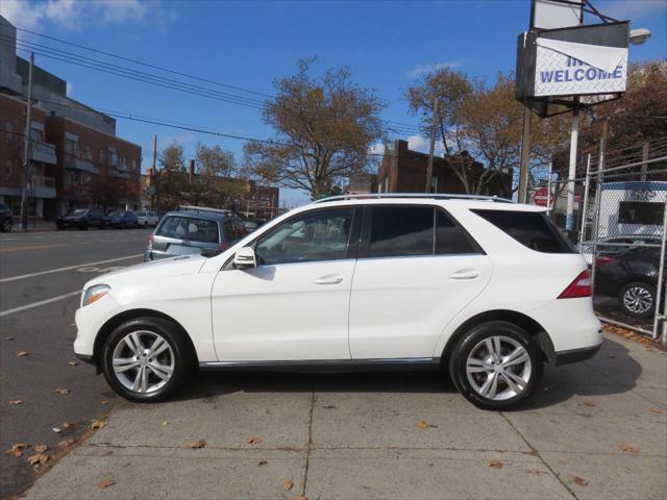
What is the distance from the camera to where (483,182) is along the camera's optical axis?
38312mm

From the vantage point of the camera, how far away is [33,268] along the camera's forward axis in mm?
13812

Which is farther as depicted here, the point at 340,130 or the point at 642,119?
the point at 340,130

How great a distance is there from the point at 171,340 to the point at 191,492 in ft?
5.02

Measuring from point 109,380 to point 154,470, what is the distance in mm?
1382

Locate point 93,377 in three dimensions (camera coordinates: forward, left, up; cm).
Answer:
(562, 244, -130)

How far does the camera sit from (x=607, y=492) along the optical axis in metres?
3.40

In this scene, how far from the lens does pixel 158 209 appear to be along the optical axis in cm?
7031

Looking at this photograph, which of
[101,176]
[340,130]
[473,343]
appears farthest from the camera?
[101,176]

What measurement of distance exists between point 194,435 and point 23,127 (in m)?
53.0

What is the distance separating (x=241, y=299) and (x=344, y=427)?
1.32 metres

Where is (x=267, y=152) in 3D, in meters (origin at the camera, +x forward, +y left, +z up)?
(38.44, 4.59, 6.76)

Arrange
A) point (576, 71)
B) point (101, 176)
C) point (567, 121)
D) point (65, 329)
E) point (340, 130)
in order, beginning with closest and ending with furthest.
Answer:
point (65, 329) < point (576, 71) < point (567, 121) < point (340, 130) < point (101, 176)

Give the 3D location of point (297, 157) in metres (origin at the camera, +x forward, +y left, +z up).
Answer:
(39.19, 2.54, 6.52)

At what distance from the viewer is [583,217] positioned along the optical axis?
30.7ft

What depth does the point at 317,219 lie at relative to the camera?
484 cm

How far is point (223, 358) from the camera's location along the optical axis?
4.66m

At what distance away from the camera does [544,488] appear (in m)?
3.42

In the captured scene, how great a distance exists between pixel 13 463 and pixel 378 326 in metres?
2.82

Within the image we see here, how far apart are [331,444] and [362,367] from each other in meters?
0.82

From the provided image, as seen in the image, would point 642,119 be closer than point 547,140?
Yes

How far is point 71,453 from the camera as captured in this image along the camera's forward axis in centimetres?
382

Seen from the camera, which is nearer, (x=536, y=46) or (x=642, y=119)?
(x=536, y=46)
